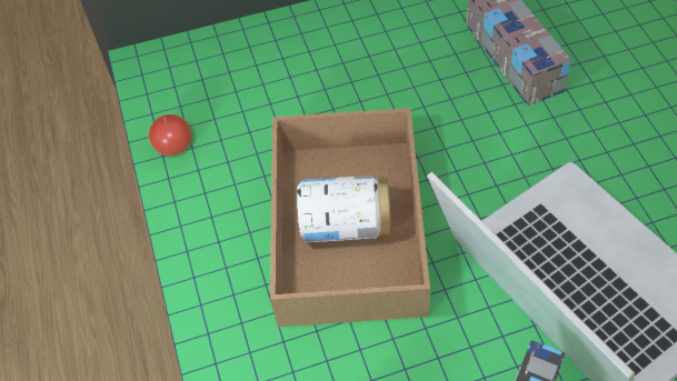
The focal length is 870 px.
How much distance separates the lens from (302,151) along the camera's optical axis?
4.327 ft

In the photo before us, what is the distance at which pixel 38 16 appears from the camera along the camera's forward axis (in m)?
2.501

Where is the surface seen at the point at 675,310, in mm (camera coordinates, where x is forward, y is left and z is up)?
(1112, -438, -156)

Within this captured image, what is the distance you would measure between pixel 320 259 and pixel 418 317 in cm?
16.0

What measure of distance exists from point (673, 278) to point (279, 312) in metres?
0.523

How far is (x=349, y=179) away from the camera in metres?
1.182

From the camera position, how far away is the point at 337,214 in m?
1.157

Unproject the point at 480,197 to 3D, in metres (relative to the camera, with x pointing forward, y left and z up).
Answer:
(1.252, -0.206, -0.010)

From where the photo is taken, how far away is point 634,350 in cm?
108.3

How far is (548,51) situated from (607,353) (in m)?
0.577

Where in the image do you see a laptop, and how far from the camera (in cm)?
[596,282], 114.3 cm

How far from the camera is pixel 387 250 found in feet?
3.957

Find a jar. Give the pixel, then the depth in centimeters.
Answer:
(344, 208), 115.6 centimeters

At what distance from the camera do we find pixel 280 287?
45.83 inches

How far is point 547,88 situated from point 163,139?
0.585 m

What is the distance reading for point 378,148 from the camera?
1.313 meters
